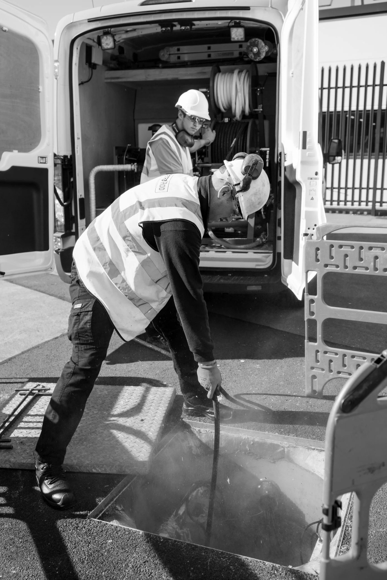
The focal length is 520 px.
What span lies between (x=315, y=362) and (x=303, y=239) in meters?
1.18

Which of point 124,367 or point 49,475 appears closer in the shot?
point 49,475

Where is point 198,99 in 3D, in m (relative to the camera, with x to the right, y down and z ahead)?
(0.04, -1.79, 4.90)

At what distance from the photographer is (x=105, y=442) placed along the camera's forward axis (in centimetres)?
303

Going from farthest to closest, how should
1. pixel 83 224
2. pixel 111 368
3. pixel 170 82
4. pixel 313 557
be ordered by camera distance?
pixel 170 82, pixel 83 224, pixel 111 368, pixel 313 557

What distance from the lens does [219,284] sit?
15.5 feet

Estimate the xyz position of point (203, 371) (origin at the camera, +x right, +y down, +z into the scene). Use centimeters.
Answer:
(5, 41, 262)

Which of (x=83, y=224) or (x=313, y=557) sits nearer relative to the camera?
(x=313, y=557)

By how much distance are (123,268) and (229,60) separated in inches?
193

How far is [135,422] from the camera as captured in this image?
324 cm

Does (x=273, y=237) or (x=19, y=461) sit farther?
(x=273, y=237)

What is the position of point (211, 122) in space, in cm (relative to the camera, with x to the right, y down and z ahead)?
(23, -218, 676)

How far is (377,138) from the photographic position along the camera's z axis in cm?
1043

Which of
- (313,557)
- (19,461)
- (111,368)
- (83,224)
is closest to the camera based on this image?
(313,557)

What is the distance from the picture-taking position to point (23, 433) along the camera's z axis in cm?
312

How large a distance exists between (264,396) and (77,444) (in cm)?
138

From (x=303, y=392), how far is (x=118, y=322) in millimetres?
1712

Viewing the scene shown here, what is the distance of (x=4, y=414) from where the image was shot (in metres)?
3.34

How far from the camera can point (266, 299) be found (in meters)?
6.08

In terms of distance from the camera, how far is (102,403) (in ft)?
11.4

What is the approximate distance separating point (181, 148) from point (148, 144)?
0.31 meters

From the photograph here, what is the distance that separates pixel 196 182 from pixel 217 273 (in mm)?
2335

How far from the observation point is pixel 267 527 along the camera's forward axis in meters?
2.76
